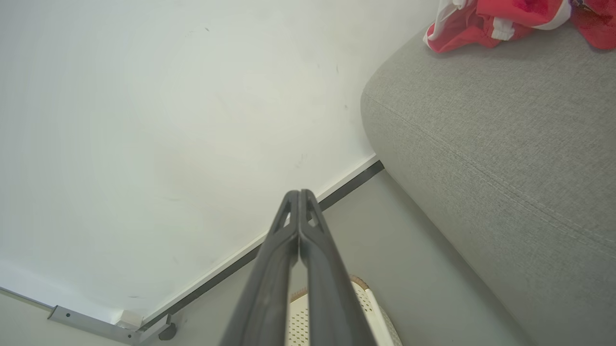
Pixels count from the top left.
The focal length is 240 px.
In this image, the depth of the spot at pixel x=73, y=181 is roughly 616mm.
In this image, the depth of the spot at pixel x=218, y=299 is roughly 862mm.
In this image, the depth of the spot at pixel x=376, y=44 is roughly 561mm.
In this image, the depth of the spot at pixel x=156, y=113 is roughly 563mm.
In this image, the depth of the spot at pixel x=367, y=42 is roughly 554mm.
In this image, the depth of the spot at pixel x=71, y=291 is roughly 819mm.
